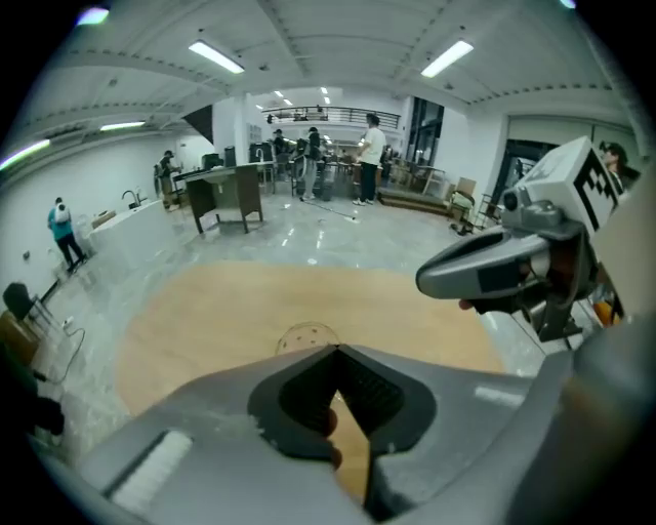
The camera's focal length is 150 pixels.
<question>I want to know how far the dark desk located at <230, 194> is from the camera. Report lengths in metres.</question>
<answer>1.526</answer>
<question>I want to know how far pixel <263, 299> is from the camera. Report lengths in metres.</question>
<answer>0.363</answer>
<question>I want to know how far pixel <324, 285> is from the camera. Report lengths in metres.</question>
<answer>0.416</answer>
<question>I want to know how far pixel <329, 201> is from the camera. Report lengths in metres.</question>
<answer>2.844</answer>
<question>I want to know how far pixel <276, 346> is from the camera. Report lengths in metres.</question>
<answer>0.276</answer>
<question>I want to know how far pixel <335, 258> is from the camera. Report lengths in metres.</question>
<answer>1.335</answer>
